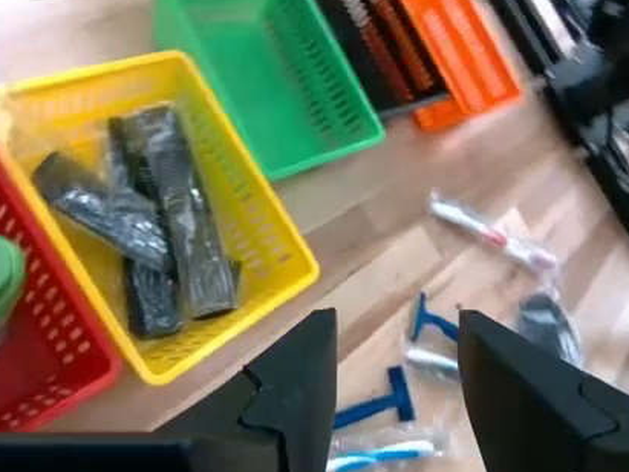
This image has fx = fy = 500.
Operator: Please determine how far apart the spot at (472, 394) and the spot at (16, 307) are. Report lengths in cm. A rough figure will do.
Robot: approx. 24 centimeters
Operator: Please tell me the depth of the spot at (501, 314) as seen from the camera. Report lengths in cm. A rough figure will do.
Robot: approx. 45 centimeters
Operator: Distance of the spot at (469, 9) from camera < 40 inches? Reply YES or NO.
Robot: YES
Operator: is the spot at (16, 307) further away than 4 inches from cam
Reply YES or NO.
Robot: YES
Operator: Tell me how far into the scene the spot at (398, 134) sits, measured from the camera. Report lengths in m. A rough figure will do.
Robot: approx. 0.46 meters
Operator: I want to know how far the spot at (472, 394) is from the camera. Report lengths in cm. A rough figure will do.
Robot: approx. 9 centimeters
